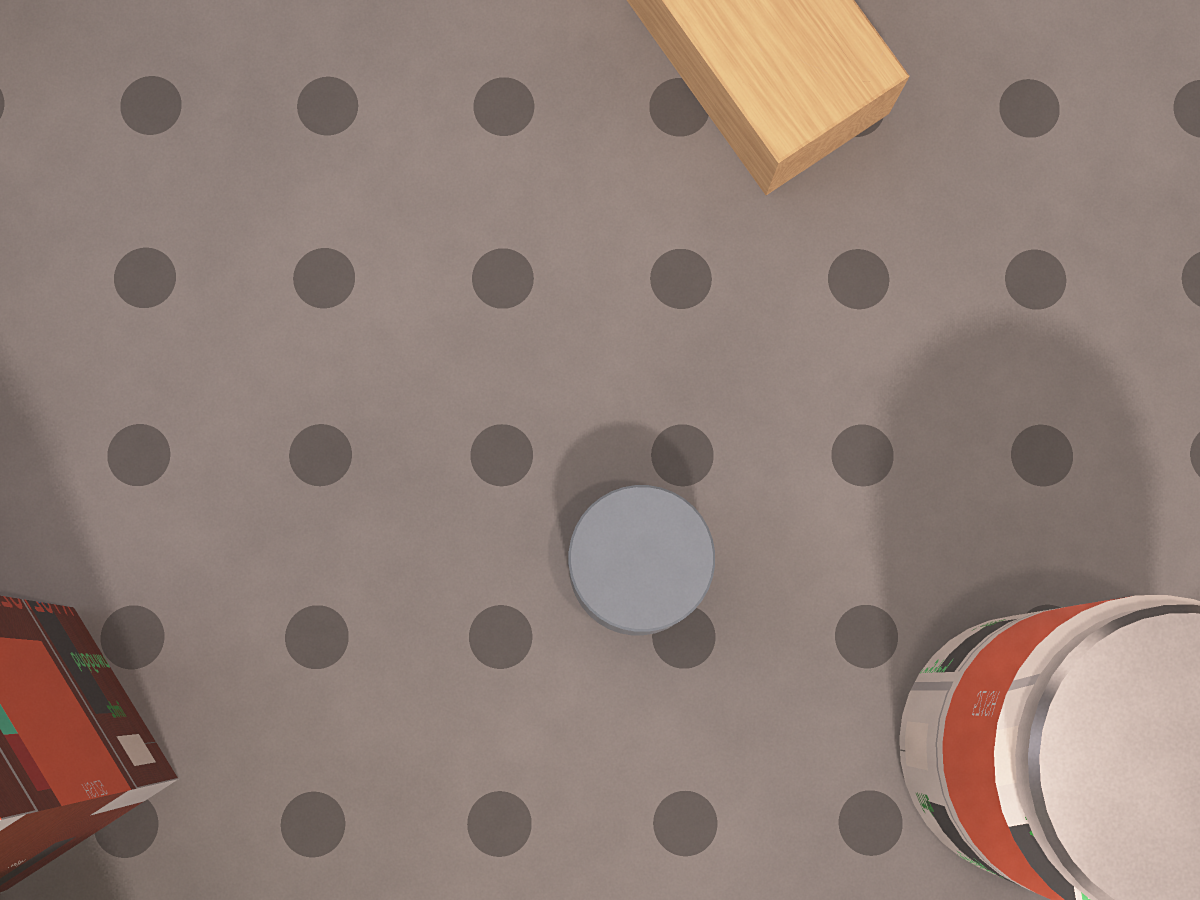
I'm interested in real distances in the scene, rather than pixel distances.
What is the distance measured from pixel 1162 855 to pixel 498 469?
0.757 feet

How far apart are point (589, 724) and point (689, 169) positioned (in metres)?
0.174

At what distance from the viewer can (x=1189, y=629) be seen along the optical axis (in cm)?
38.2

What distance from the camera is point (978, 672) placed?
0.439m

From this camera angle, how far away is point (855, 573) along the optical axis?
1.725ft

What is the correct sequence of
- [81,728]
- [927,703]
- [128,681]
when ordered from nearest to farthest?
[81,728] → [927,703] → [128,681]

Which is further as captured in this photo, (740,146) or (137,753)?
(740,146)

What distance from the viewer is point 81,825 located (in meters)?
0.466

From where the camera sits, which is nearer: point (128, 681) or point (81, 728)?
point (81, 728)

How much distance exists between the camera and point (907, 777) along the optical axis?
0.506m

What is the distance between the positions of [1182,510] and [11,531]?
354 millimetres

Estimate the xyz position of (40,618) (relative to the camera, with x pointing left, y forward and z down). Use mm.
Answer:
(153, 477, 46)

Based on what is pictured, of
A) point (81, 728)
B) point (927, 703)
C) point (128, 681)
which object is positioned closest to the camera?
point (81, 728)

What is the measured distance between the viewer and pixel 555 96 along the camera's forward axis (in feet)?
1.787

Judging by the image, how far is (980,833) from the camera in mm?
432

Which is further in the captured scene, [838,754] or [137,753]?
[838,754]

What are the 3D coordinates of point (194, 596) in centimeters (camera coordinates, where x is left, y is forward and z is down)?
(12.2, 52.2, 4.4)

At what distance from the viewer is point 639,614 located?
48.6 cm

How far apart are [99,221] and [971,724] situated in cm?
30.3

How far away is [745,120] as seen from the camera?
1.676 ft

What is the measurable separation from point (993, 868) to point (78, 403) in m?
0.299

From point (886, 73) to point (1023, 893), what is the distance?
0.803 feet

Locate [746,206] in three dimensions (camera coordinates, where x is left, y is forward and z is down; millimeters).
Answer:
(-45, 541, -76)
